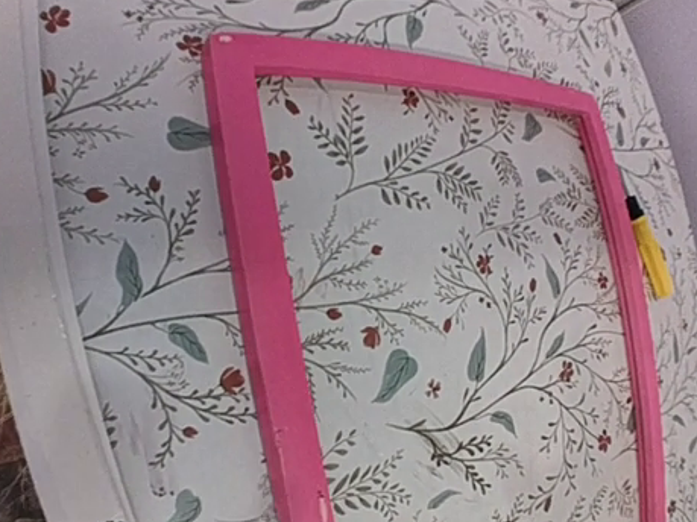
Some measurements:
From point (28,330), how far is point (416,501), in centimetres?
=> It comes to 21.3 cm.
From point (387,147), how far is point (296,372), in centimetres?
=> It comes to 14.5 cm.
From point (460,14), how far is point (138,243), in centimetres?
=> It comes to 29.6 cm.
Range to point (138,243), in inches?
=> About 8.5 in from the camera.
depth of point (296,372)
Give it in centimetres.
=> About 22.2 cm.
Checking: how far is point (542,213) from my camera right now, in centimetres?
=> About 35.9 cm from the camera.
